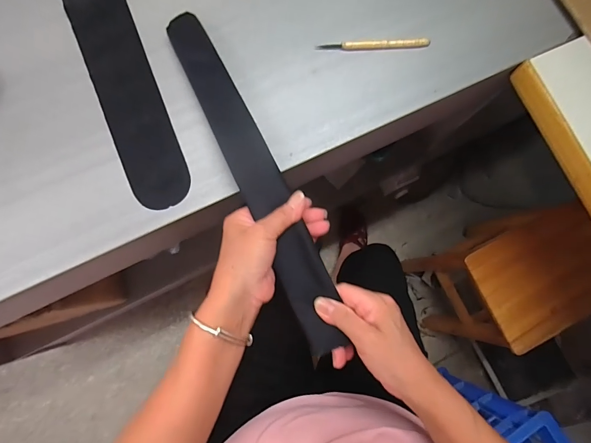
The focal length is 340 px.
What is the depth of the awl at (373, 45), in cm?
43.1
